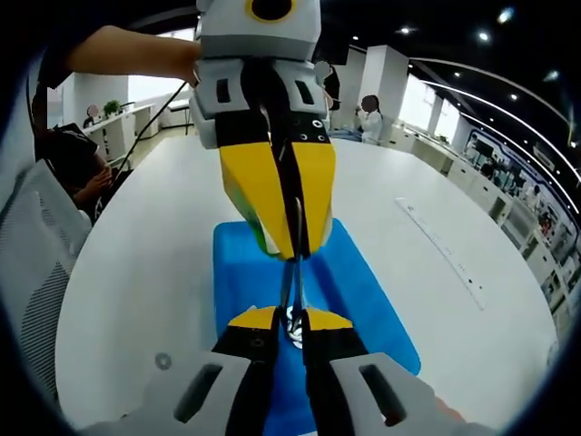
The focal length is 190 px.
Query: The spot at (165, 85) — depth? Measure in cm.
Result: about 261.6 cm
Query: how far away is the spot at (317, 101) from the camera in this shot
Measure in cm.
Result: about 9.3 cm
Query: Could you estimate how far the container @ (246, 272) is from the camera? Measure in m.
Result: about 0.186 m
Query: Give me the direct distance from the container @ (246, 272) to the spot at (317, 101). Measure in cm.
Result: about 16.3 cm
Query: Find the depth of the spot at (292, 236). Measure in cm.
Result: about 7.4 cm
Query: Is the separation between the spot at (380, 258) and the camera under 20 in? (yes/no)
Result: yes
